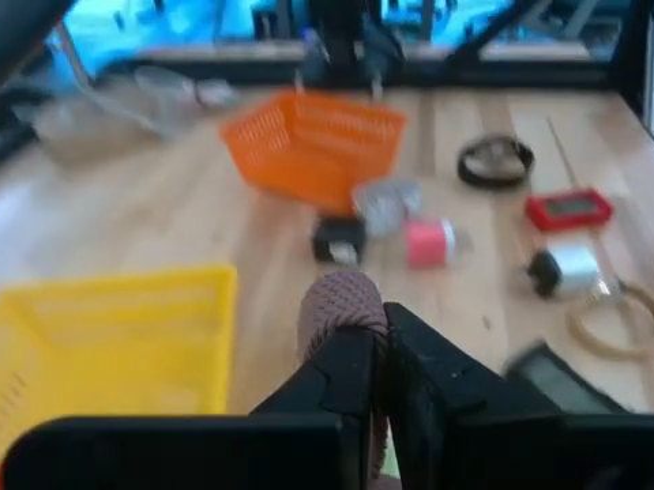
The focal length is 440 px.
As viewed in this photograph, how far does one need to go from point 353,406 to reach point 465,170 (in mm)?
391

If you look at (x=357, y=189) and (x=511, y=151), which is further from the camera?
(x=511, y=151)

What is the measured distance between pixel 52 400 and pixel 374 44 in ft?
1.771

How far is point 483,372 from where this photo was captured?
0.070 meters

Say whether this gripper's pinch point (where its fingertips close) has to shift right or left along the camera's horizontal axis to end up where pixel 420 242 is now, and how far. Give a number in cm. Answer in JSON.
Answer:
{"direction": "right", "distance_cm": 5.7}

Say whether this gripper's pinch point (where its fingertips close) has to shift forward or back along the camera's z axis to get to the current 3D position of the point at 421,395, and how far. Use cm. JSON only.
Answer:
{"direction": "back", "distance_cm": 3.9}

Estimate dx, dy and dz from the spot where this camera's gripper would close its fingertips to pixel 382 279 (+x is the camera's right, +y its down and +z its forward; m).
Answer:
(0.029, 0.006, 0.227)

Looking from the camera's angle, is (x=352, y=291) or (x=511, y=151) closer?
(x=352, y=291)

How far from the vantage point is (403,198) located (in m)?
0.384

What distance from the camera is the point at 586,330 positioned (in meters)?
0.288

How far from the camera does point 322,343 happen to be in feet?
0.274

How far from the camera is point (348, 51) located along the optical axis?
0.586 meters

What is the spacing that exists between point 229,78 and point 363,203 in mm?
378

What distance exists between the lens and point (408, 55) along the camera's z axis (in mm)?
632

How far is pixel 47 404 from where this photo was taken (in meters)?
0.272

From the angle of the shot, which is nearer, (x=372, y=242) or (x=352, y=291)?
(x=352, y=291)

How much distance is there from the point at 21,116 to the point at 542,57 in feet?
2.374

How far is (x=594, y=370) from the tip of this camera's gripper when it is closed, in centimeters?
22.7

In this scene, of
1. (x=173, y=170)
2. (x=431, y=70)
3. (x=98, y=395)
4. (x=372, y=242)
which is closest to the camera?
(x=98, y=395)

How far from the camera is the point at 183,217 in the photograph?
41.2 cm

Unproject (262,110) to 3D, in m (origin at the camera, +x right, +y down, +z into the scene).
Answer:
(-0.067, -0.139, 0.460)

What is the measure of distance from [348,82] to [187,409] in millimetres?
478

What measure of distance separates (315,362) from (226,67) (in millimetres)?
667

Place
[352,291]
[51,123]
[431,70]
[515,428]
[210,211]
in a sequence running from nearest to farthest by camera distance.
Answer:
[515,428], [352,291], [210,211], [51,123], [431,70]

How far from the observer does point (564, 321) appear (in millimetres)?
295

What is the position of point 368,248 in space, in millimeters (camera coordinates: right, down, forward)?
(35, 3, 364)

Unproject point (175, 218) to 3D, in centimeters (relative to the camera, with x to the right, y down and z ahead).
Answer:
(-14.0, -2.5, 41.1)
